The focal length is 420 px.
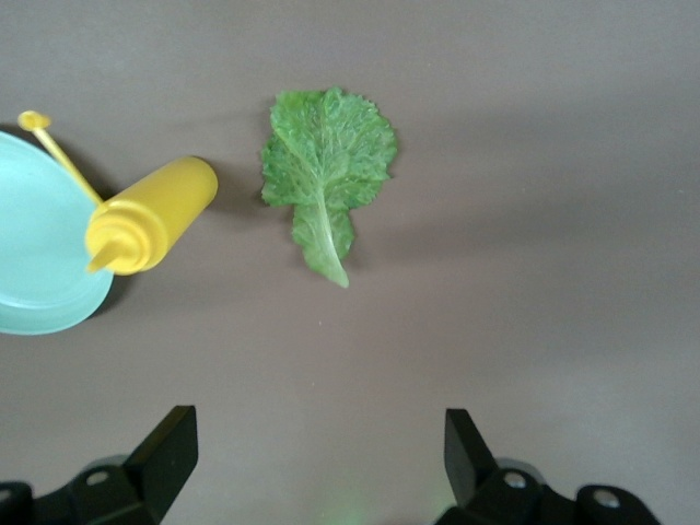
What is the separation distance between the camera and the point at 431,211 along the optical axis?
1.340 feet

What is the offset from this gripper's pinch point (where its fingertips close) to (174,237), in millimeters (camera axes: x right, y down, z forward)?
(-110, -78, 122)

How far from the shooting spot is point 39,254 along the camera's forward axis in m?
0.402

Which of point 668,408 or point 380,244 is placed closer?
point 380,244

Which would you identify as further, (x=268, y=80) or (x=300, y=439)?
(x=300, y=439)

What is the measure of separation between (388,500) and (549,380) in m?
0.275

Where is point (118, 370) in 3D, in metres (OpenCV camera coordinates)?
(-0.262, 0.118, 0.469)

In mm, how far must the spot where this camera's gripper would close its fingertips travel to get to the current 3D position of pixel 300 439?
398

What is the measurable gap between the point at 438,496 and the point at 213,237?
0.461 metres

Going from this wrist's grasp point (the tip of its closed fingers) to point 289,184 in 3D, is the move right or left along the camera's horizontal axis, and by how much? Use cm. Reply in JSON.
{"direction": "left", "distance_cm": 4.6}

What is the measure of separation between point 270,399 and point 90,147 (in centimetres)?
32.1

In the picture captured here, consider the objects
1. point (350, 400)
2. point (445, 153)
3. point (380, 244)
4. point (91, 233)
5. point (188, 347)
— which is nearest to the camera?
point (91, 233)

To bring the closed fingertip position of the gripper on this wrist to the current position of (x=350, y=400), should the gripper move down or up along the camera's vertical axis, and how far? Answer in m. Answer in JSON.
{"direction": "down", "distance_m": 0.102}

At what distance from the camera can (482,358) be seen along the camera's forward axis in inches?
19.08

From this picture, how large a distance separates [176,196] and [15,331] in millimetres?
260

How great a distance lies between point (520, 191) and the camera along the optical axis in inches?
15.88

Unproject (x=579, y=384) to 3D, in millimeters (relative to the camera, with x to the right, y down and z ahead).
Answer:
(274, 145, 508)

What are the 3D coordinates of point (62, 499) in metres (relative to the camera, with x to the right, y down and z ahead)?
(-0.070, 0.056, 0.101)

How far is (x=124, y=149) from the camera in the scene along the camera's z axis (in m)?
0.370

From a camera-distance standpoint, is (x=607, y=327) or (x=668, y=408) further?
(x=668, y=408)

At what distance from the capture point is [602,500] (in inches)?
3.71

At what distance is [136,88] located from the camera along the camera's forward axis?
0.350 meters

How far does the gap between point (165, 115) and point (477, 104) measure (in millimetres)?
270

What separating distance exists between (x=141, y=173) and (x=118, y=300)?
5.50 inches

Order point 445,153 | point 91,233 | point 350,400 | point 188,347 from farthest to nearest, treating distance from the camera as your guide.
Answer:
point 350,400 > point 188,347 > point 445,153 > point 91,233

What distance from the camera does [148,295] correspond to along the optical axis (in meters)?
0.432

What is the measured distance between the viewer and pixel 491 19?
0.341 m
